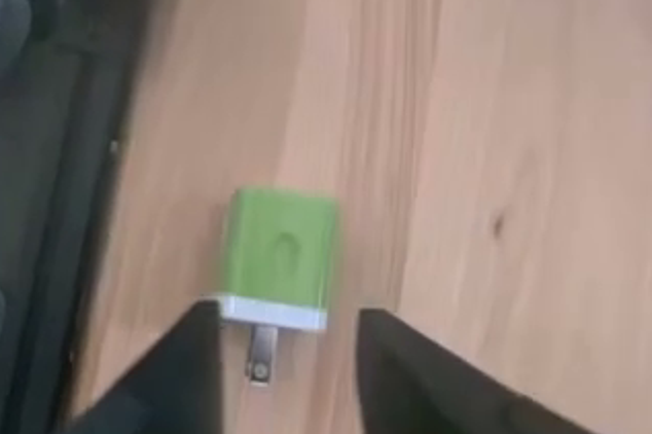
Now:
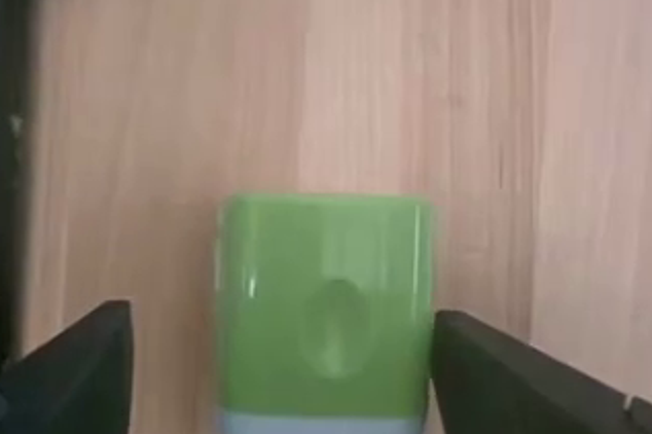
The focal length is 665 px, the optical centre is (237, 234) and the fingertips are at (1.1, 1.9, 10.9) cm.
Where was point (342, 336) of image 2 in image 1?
[286, 261]
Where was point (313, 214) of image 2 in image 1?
[280, 200]
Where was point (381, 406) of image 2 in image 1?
[305, 300]
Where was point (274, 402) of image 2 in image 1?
[247, 289]
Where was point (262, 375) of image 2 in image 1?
[241, 276]
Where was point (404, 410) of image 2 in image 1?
[318, 304]
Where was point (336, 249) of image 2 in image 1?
[289, 218]
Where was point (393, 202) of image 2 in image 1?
[321, 199]
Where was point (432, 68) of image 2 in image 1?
[358, 141]
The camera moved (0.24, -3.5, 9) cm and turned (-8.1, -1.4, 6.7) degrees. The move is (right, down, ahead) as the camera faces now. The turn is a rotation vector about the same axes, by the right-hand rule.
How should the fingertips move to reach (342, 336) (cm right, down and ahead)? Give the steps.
In image 1: (286, 261)
Lens distortion: small
With the camera's turn undone = (286, 261) rotated by (8.1, 1.4, -6.7) degrees = (300, 160)
Disparity in y = 160 - 336 = -176 px
Pixels from centre = 160 - 234 = -74 px
Depth = (focal length * move down - pixels from centre * move ahead) / disparity = (665 * (-3.5) - (-74) * 9) / (-176) = (-2327.5 - (-666)) / (-176) = -1661.5 / (-176) = 9.4 cm
Right of the camera = (x - centre x) * depth / focal length = (342 - 237) * 9.4 / 665 = 1.5 cm
Down from the camera = (y - centre y) * depth / focal length = (336 - 234) * 9.4 / 665 = 1.4 cm
From the fingertips = (right, down, depth) - fingertips = (1.5, 1.4, 9.4) - (1.1, 1.9, 10.9) = (0.4, -0.5, -1.5) cm
Would the fingertips close on that exact spot? yes
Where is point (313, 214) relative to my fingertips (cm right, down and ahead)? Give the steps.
In image 1: (280, 200)
Lens distortion: small
With the camera's turn undone = (280, 200) rotated by (8.1, 1.4, -6.7) degrees = (287, 99)
Disparity in y = 99 - 214 = -115 px
Pixels from centre = 99 - 234 = -135 px
Depth = (focal length * move down - pixels from centre * move ahead) / disparity = (665 * (-3.5) - (-135) * 9) / (-115) = (-2327.5 - (-1215)) / (-115) = -1112.5 / (-115) = 9.7 cm
Right of the camera = (x - centre x) * depth / focal length = (313 - 237) * 9.7 / 665 = 1.1 cm
Down from the camera = (y - centre y) * depth / focal length = (214 - 234) * 9.7 / 665 = -0.3 cm
From the fingertips = (right, down, depth) - fingertips = (1.1, -0.3, 9.7) - (1.1, 1.9, 10.9) = (0.0, -2.2, -1.2) cm
Would the fingertips close on that exact spot? no
